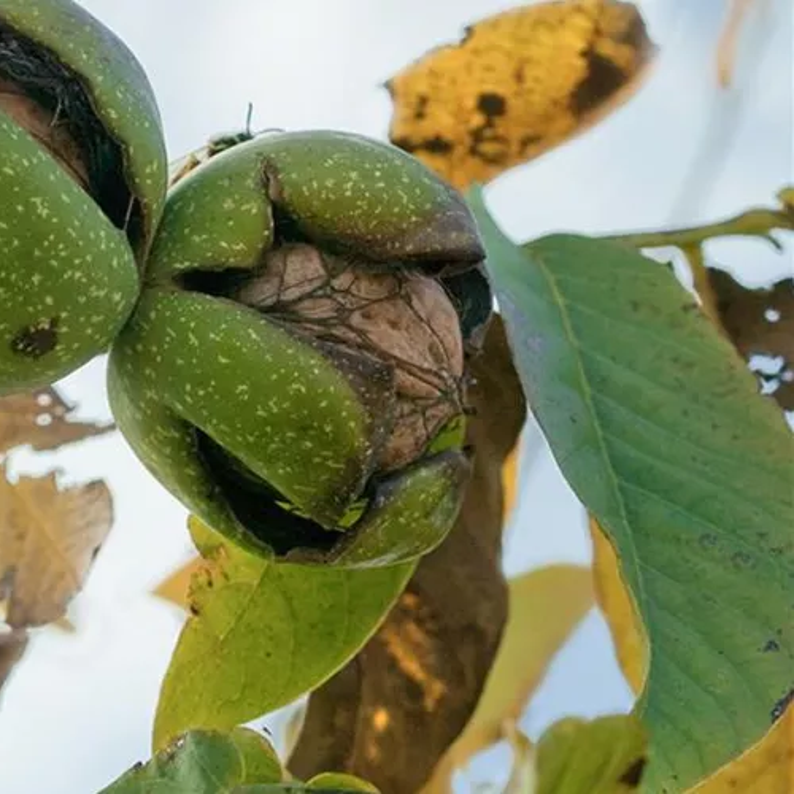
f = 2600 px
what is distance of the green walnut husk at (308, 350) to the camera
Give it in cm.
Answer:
29.5
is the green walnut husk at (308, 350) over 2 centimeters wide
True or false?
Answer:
true
